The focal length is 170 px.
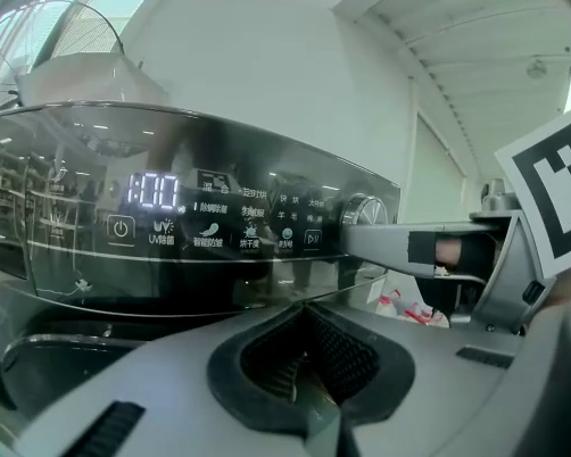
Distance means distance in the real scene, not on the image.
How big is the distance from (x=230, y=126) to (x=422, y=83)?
8.029 ft

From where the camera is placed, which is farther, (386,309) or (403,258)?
(386,309)

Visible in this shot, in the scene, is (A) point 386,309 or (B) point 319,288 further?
(A) point 386,309

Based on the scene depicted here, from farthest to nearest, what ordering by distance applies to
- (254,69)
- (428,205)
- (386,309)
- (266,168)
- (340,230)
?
(428,205), (386,309), (254,69), (340,230), (266,168)

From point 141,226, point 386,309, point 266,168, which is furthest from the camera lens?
point 386,309

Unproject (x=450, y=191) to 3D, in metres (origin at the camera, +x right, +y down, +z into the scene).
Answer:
(3.406, -0.743, 2.610)

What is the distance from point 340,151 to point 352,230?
1062mm

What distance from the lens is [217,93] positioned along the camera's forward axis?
25.35 inches

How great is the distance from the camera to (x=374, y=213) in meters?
0.159

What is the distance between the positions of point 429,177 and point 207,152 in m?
2.908

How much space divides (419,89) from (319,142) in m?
1.686

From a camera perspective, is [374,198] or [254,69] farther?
[254,69]

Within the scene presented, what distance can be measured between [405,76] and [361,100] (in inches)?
36.40

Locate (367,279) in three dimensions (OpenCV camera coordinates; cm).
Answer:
(10.3, 6.5, 19.8)

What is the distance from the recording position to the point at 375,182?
175 mm

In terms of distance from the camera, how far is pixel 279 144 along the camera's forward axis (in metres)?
0.113

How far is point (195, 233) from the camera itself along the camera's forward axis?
0.317 feet

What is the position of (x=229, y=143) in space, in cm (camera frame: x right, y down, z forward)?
(-3.5, -5.2, 9.7)

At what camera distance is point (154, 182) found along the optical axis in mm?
82

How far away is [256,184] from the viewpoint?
11.0cm

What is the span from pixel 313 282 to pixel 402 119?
1844 millimetres

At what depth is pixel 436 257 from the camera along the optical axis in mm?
74

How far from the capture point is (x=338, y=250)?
15.7 centimetres
